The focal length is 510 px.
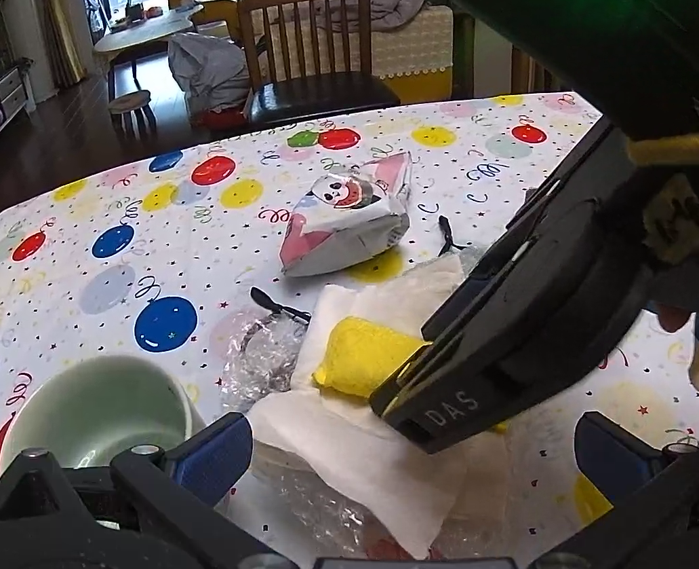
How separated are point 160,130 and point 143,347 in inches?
101.99

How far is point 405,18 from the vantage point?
159.0cm

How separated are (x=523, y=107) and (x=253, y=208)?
0.31 meters

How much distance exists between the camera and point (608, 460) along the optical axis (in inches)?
3.98

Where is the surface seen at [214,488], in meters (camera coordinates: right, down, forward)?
(-0.033, 0.047, 0.110)

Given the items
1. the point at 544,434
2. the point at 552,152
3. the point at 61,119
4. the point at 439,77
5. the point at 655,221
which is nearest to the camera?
the point at 655,221

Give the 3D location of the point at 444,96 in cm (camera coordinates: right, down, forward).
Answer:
(34.8, -72.1, 182.2)

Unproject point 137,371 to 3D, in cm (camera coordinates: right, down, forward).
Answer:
(-8.3, 3.3, 18.2)

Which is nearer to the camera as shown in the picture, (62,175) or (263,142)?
(263,142)

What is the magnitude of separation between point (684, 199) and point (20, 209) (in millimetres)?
574

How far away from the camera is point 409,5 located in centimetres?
158.9

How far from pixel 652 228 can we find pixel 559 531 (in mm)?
156

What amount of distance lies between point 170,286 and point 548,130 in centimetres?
37.2

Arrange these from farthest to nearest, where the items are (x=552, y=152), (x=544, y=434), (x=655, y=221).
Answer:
(x=552, y=152)
(x=544, y=434)
(x=655, y=221)

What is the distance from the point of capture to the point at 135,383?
186 millimetres

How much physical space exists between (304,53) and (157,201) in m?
1.37

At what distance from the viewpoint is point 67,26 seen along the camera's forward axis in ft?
11.53

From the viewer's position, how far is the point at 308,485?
174mm

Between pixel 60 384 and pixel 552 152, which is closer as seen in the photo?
pixel 60 384

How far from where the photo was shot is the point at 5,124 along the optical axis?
9.501 feet

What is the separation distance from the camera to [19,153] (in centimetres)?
273.7

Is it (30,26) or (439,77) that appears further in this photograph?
(30,26)

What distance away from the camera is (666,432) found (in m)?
0.20
